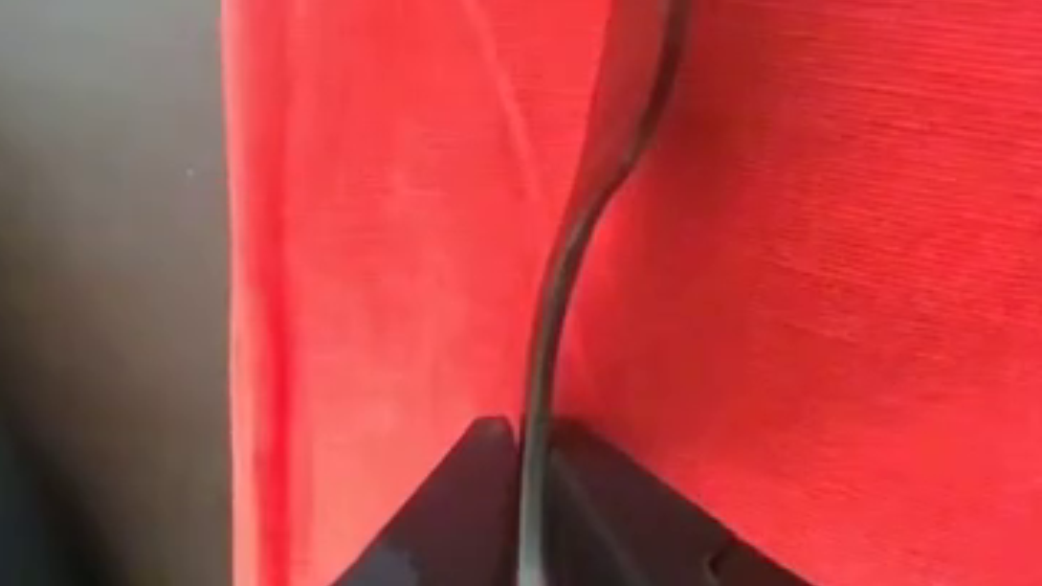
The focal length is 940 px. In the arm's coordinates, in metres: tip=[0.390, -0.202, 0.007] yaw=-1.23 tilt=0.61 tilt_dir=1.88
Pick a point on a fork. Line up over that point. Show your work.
Fork: at (609, 76)
Going straight down, the gripper lands at: (577, 435)
Gap right in the picture ≈ 0.003 m
Gap up in the picture ≈ 0.044 m
Picture right, in the arm's axes = (cos(yaw), sin(yaw)) = (cos(-1.23), sin(-1.23)) = (0.334, -0.942)
Picture up, in the arm's axes = (-sin(yaw), cos(yaw)) = (0.942, 0.334)
Move = gap right · picture right + gap up · picture up = 0.003 · (0.334, -0.942) + 0.044 · (0.942, 0.334) = (0.042, 0.012) m
Goal = tip + move = (0.390, -0.202) + (0.042, 0.012) = (0.432, -0.190) m
Distance to move = √(0.042² + 0.012²) = 0.044 m
Lined up before moving (within 0.02 m)? 0.044 ≥ 0.02, so no
